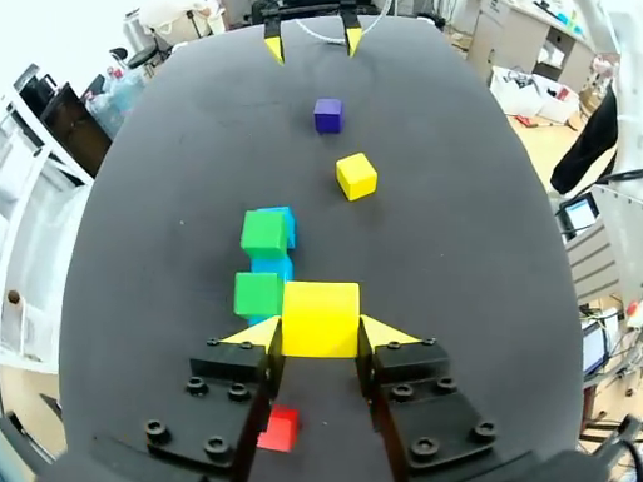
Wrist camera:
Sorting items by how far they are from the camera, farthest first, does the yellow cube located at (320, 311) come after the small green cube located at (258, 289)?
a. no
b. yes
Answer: b
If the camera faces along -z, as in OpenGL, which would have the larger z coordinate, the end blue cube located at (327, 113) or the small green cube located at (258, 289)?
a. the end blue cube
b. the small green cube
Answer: b
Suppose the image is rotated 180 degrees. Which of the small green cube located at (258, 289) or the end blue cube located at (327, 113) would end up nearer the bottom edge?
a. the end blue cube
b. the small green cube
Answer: a
